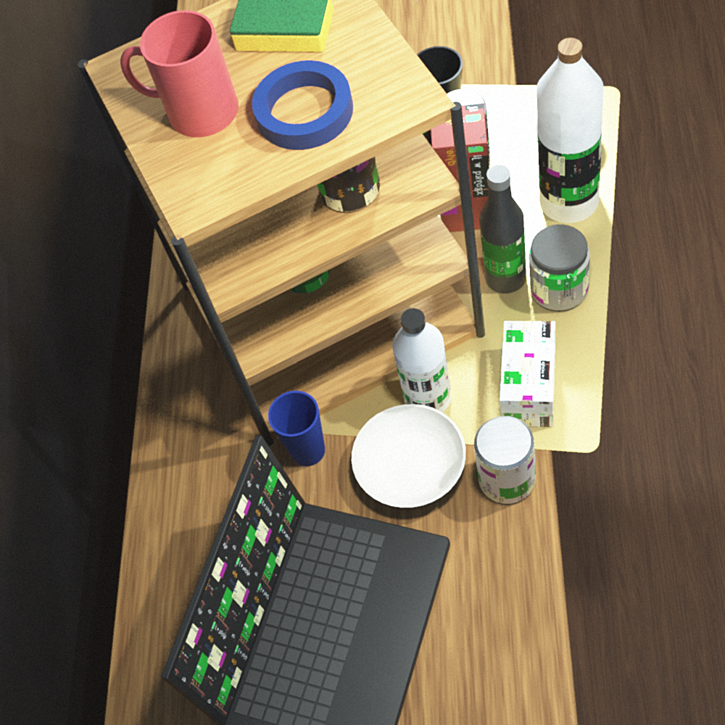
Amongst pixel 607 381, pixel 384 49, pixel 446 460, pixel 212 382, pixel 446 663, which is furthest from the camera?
pixel 607 381

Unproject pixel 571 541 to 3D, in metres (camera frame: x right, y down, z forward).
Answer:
(0.397, 0.340, 2.318)

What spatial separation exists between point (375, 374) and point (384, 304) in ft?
0.505

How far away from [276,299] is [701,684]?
1113 millimetres

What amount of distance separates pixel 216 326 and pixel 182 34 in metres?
0.327

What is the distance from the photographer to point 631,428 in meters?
2.421

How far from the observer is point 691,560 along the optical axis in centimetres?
226.6

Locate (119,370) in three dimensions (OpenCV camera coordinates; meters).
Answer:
(-0.390, 0.013, 1.963)

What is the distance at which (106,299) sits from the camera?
6.307 feet

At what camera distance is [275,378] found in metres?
1.703

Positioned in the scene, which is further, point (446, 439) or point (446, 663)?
point (446, 439)

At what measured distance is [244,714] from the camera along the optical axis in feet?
4.832

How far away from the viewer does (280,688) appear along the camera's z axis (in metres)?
1.483

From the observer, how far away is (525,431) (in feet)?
4.936

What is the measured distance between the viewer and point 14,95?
1.614 meters

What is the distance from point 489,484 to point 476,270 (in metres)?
0.275

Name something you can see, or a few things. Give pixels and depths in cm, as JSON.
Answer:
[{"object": "jar", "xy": [559, 267], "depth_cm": 162.9}, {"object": "bowl", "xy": [408, 455], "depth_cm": 162.8}]

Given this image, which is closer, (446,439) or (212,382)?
(446,439)
